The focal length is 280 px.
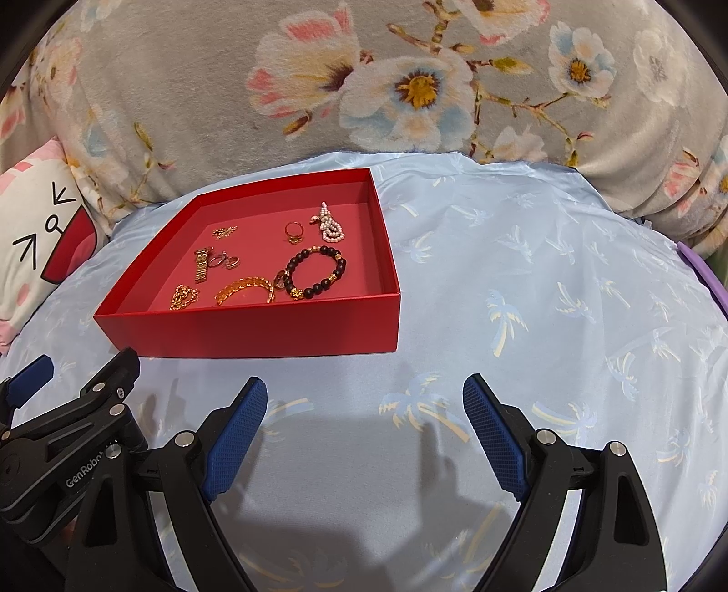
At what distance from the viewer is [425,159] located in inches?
15.73

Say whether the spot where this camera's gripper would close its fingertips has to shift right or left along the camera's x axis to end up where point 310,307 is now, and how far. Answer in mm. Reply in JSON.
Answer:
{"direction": "left", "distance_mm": 31}

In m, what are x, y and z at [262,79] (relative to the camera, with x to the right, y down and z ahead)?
(-0.154, -0.339, 0.299)

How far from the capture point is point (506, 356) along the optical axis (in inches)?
6.75

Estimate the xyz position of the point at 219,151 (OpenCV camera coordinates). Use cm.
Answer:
(-25.3, -26.7, 38.4)

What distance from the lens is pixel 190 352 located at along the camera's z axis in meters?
0.174

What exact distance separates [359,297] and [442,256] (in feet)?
0.451

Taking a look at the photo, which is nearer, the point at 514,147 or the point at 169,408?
the point at 169,408

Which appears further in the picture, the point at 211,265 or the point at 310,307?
the point at 211,265

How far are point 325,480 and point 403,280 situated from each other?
167 mm

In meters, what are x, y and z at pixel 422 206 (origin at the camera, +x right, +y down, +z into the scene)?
(0.068, -0.121, 0.322)

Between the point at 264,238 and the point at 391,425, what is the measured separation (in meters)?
0.247

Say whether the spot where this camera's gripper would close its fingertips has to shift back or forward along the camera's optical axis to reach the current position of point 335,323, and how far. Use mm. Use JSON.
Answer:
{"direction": "forward", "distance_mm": 30}

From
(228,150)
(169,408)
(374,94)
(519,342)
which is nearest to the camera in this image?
(169,408)

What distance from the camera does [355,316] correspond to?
157mm

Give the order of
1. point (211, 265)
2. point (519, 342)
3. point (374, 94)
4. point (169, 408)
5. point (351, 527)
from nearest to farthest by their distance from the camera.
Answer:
point (351, 527), point (169, 408), point (519, 342), point (211, 265), point (374, 94)

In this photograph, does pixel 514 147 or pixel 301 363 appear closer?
pixel 301 363

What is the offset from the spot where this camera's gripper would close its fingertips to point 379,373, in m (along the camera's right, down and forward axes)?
(0.007, 0.005, 0.041)

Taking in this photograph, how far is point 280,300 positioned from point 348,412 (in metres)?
0.114

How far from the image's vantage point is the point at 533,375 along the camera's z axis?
0.158m

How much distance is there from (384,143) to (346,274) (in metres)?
0.302

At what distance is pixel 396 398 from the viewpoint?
157mm

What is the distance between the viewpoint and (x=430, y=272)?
0.241 m

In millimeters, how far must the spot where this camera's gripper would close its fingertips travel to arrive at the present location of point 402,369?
48

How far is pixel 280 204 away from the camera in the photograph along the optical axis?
340 millimetres

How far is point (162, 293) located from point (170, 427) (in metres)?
0.163

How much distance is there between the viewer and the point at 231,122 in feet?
1.140
